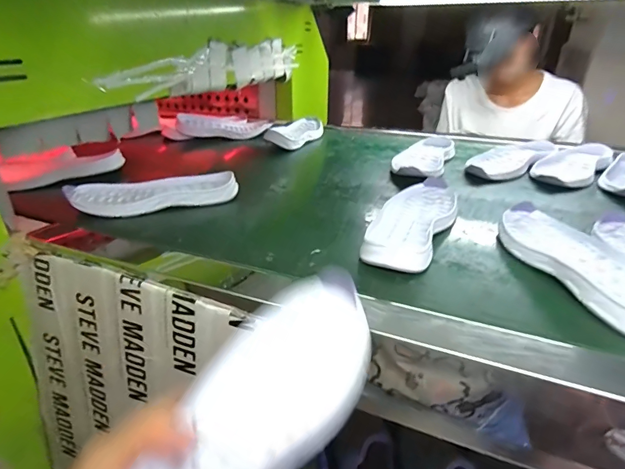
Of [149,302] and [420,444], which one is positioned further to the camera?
[420,444]

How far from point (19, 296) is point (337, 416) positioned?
40.7cm

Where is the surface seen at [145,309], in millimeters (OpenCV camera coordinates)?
(-162, 73, 375)

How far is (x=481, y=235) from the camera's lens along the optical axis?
0.461 m

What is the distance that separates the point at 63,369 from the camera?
454mm

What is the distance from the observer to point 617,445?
665 millimetres

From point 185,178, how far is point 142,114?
0.428ft

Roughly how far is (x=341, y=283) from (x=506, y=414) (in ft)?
1.912

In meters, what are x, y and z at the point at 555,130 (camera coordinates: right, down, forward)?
(0.754, -0.323, 1.235)

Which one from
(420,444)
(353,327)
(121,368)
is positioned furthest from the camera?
(420,444)

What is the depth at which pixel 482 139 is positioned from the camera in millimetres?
882

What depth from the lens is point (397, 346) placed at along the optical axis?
75.9 centimetres

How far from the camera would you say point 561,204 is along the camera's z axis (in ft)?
1.797

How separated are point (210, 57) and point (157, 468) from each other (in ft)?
2.131

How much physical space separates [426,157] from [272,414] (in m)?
0.597

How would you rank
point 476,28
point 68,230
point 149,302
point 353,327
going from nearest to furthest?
point 353,327, point 149,302, point 68,230, point 476,28

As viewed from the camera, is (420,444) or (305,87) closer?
(420,444)

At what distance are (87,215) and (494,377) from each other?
2.143ft

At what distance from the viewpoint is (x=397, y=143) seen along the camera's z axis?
855 millimetres

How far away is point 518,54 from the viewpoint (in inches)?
43.61

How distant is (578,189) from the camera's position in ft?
1.957

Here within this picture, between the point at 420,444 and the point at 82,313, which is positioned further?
the point at 420,444

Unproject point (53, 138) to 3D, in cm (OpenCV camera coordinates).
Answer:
(-32.7, -12.1, 48.6)
